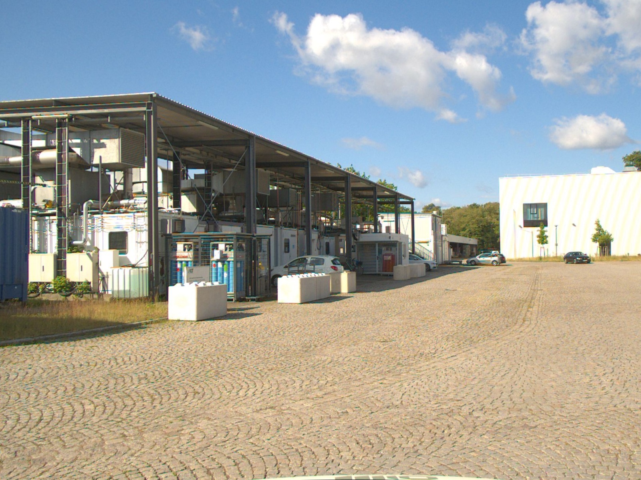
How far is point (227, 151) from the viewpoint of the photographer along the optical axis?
35.8m

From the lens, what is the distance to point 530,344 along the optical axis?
11035 mm

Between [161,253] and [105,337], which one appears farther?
[161,253]

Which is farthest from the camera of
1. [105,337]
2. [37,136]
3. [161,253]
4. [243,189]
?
[243,189]

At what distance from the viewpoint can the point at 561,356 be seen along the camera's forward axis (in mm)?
9423

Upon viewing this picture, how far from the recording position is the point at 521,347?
10.7 metres

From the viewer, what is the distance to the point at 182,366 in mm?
9725

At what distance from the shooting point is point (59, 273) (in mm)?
24098

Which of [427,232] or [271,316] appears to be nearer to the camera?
[271,316]

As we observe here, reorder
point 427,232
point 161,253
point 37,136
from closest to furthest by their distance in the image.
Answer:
point 161,253 < point 37,136 < point 427,232

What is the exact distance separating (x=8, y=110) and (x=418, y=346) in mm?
20962

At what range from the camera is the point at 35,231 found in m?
24.9

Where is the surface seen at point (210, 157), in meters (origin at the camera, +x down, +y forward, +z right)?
(-4.12, 33.98, -5.68)

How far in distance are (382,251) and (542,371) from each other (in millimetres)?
36632

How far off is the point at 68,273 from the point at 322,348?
1509cm

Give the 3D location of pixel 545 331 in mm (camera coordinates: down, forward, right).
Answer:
(1764, 12886, 4551)

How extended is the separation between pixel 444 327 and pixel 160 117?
16.6m

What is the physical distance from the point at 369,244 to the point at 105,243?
24.7 m

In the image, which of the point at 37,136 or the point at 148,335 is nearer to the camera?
the point at 148,335

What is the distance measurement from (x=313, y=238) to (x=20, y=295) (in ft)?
84.5

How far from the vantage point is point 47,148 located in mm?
25346

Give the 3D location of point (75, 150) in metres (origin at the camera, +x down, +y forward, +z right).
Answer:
(-3.13, 24.21, -8.98)

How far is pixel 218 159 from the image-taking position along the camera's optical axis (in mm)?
34658
